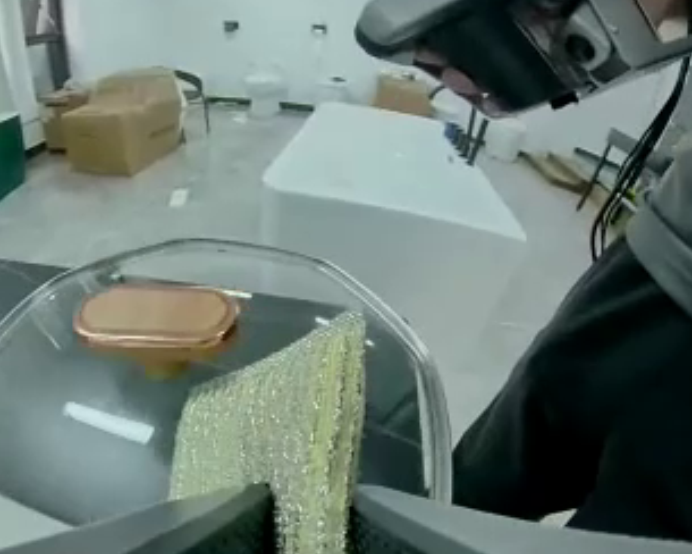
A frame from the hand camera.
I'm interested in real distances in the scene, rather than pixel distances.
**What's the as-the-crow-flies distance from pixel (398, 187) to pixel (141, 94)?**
7.7 feet

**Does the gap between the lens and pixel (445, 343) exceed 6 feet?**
No

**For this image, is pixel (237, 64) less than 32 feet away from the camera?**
Yes

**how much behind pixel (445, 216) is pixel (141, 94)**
4.2 feet

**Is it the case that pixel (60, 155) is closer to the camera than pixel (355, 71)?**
Yes

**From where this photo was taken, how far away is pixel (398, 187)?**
3.4 feet

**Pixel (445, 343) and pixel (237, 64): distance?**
15.1 feet

